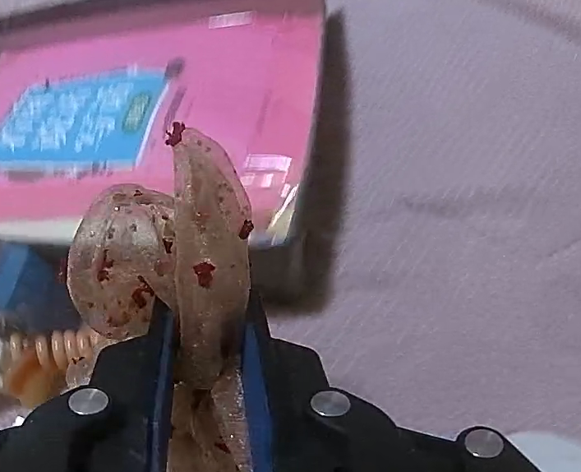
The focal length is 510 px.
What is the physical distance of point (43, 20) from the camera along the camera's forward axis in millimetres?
353

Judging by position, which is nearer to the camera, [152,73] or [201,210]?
[201,210]

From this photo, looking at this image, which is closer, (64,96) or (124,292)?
(124,292)

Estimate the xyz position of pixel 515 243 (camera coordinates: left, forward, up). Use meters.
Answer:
(-0.098, 0.204, -0.005)

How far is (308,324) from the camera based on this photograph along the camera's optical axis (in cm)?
20.0

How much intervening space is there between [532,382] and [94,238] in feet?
0.523

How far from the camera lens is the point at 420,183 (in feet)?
0.754

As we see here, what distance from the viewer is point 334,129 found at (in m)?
0.259

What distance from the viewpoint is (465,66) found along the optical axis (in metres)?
0.273

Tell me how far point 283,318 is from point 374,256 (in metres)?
0.046

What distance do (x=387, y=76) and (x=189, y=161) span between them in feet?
0.664

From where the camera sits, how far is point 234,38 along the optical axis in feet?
1.067

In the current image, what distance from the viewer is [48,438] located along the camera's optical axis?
63 mm

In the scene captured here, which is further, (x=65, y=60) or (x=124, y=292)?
(x=65, y=60)

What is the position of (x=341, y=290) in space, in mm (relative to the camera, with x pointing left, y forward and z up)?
(-21, 206, -22)

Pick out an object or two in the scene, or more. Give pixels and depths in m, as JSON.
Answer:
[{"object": "sheer glittery fabric bow", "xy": [187, 266], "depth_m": 0.102}]

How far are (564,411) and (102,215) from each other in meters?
0.171

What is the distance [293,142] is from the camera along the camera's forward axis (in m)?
0.258
